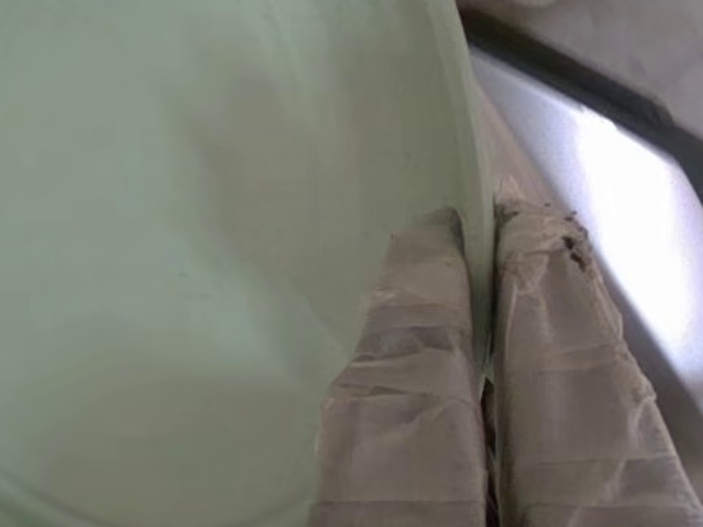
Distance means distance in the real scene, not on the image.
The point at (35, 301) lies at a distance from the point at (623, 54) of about 57 centimeters.
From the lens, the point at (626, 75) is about 69 centimeters away.
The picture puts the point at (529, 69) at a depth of 47 centimeters.
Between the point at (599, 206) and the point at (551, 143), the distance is 4 centimeters.
